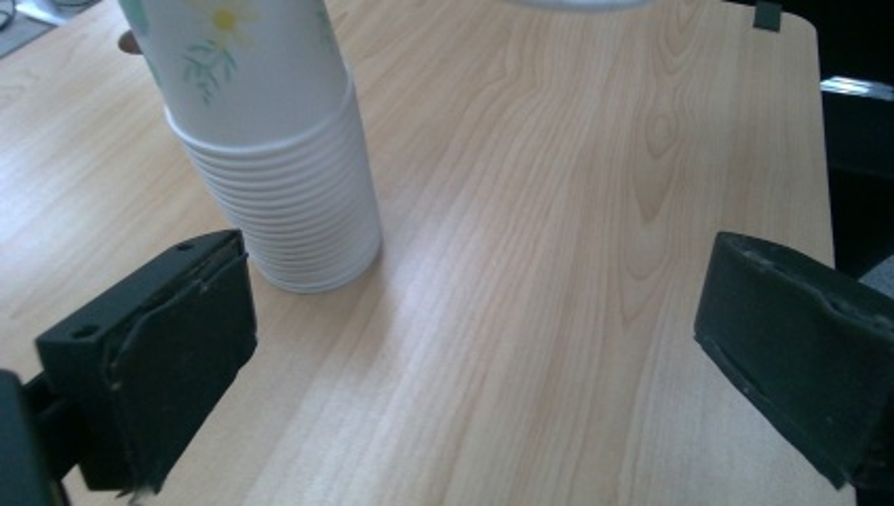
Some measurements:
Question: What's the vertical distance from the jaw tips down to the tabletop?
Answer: 11.2 centimetres.

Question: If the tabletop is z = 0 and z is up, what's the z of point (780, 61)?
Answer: 0.0 centimetres.

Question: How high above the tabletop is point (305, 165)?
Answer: 8.5 centimetres.

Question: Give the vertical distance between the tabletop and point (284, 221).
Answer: 5.8 centimetres.

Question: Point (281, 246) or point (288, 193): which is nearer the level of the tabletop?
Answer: Point (281, 246).

